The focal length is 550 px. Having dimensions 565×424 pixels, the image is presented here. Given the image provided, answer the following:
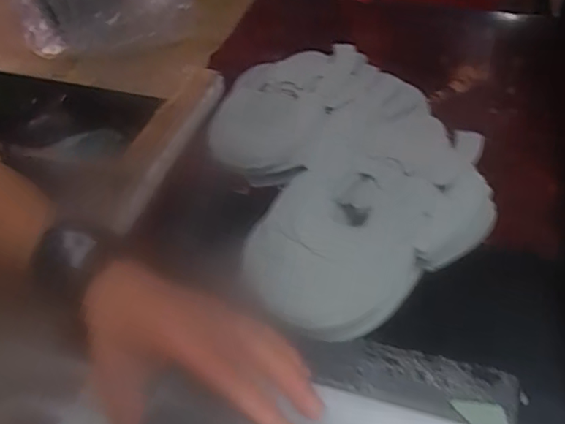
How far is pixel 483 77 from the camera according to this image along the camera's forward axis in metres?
0.578

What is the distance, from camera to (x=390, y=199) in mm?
410

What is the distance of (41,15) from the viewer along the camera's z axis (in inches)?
41.24

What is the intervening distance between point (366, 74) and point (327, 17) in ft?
0.585

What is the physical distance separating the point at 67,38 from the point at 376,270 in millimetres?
870

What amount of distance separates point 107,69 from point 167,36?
0.415 ft

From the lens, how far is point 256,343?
29.6cm

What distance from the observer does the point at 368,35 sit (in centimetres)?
62.1

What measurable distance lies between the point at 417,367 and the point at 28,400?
0.226 meters

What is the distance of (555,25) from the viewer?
0.652 metres

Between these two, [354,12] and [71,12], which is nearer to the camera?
[354,12]

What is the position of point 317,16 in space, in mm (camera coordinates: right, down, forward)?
(44, -243, 689)

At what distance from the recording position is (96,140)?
4.139 feet

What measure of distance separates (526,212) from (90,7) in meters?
0.879

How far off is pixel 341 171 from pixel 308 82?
13.8 centimetres

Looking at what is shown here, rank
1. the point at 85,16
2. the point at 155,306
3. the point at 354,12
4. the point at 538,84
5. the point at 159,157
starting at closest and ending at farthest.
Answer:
the point at 155,306 < the point at 159,157 < the point at 538,84 < the point at 354,12 < the point at 85,16

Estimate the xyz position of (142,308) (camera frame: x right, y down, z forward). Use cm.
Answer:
(-7.3, 5.0, 29.0)

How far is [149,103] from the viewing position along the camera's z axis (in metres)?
0.982

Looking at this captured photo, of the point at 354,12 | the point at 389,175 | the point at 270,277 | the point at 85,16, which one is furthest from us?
the point at 85,16

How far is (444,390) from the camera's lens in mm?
339

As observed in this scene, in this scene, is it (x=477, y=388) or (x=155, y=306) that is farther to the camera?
(x=477, y=388)

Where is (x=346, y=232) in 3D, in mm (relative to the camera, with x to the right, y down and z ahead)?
(45, 15, 388)

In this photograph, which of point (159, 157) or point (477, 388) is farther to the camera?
point (159, 157)
